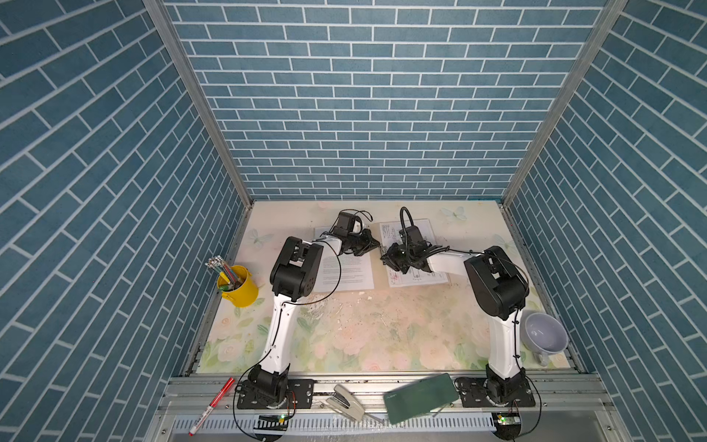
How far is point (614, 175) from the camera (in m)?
0.731
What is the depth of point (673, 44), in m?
0.592
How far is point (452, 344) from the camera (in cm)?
84.1
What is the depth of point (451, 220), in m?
1.181
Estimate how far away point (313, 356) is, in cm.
81.6
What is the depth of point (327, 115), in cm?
96.2
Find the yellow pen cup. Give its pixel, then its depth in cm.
(242, 290), 84.2 cm
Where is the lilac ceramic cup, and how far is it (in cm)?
(541, 335), 85.7 cm
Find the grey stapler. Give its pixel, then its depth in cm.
(342, 400), 72.2 cm
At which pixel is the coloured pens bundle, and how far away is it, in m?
(216, 263), 0.827 m
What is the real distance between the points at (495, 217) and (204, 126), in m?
1.220
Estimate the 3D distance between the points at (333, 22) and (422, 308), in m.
0.905
